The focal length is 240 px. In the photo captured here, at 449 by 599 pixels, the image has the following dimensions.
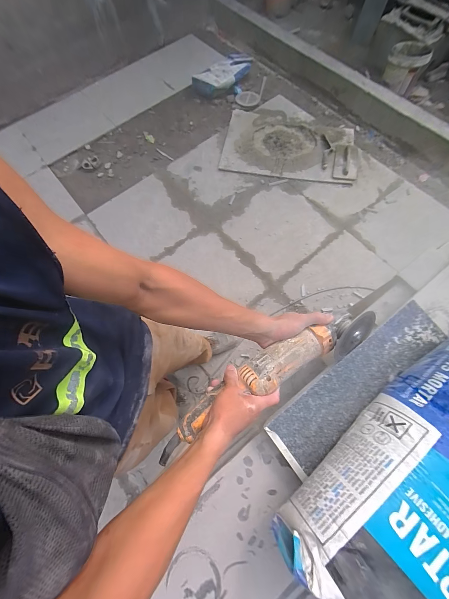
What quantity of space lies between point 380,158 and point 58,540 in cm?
206.5

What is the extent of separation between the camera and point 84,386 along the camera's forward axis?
30.6 centimetres

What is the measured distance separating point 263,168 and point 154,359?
1429 millimetres

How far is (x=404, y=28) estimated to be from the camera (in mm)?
1635

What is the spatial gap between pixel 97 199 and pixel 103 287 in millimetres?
1821

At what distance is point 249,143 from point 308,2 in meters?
1.261

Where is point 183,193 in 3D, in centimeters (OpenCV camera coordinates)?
(-26.9, -69.3, 158.2)

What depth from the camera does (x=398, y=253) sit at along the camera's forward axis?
1336 mm

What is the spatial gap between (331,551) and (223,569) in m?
0.231

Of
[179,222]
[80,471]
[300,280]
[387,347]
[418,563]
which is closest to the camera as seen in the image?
[80,471]

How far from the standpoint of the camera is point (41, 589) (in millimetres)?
203

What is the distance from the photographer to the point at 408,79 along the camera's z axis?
164.8 centimetres

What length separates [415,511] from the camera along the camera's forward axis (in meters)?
0.293

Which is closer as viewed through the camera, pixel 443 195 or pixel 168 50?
pixel 443 195

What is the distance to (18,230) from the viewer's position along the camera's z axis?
18.0 centimetres

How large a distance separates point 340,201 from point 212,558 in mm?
1636

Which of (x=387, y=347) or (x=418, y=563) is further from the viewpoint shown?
(x=387, y=347)

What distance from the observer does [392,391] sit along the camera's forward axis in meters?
0.411

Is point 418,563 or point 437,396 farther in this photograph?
point 437,396

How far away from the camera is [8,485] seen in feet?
0.580

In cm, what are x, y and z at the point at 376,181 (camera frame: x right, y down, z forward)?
(92.1, -71.1, 146.8)

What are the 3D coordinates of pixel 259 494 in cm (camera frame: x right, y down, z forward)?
(6.3, 34.9, 43.5)

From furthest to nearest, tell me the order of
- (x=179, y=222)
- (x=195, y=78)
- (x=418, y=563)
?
(x=195, y=78)
(x=179, y=222)
(x=418, y=563)
